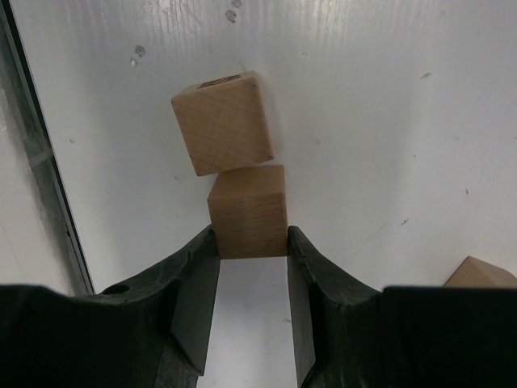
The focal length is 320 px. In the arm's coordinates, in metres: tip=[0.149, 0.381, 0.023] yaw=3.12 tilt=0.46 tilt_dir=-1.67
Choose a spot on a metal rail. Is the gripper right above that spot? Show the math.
Metal rail: at (36, 162)
Spot straight below the gripper: (253, 231)
Error right in the picture ~ -0.097 m
Error up in the picture ~ 0.033 m
Picture right, in the arm's axes = (cos(yaw), sin(yaw)) = (cos(3.12), sin(3.12)) = (-1.000, 0.022)
Picture up, in the arm's axes = (-sin(yaw), cos(yaw)) = (-0.022, -1.000)
Move = error right * picture right + error up * picture up = -0.097 * (-1.000, 0.022) + 0.033 * (-0.022, -1.000) = (0.096, -0.035) m
Target = tip + move = (0.149, 0.381) + (0.096, -0.035) = (0.245, 0.346) m
Length of the move = sqrt(0.096**2 + (-0.035)**2) = 0.102 m
Lined up (within 0.02 m)? 0.102 >= 0.02, so no
